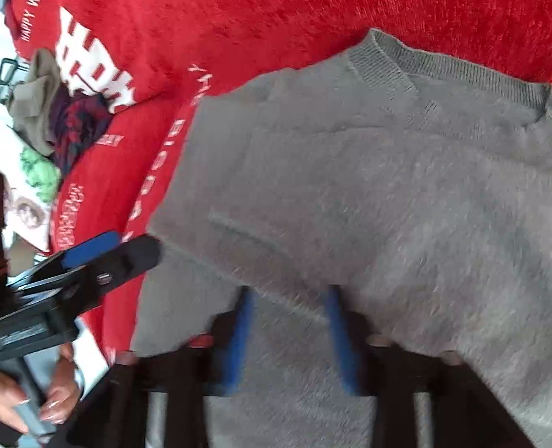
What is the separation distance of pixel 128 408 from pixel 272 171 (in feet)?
0.52

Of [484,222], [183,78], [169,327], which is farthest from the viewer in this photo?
[183,78]

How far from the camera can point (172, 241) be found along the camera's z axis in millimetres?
194

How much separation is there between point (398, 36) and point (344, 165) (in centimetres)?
12.1

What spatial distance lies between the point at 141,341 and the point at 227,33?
0.29 m

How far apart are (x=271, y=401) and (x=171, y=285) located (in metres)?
0.12

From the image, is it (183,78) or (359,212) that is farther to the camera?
(183,78)

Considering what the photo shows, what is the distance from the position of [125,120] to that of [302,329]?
0.46 meters

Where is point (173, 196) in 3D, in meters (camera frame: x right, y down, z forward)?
(-0.091, -0.024, 0.211)

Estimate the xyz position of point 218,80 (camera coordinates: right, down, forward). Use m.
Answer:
(-0.068, -0.165, 0.253)

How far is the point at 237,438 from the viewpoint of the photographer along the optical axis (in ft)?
0.46

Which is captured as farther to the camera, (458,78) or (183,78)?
(183,78)

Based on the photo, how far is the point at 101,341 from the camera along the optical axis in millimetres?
276

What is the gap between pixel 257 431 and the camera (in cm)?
13.5

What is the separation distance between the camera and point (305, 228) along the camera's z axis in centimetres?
15.3

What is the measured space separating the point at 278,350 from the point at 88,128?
558mm

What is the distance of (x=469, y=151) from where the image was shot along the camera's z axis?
12.7 centimetres

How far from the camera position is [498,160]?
0.12m

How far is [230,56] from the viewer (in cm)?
21.1

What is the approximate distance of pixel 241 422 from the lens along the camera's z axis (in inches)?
5.55

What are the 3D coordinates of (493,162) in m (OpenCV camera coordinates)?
(0.146, -0.043, 0.120)

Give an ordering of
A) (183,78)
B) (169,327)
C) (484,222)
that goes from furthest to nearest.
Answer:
(183,78)
(169,327)
(484,222)

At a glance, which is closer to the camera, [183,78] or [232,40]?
[232,40]
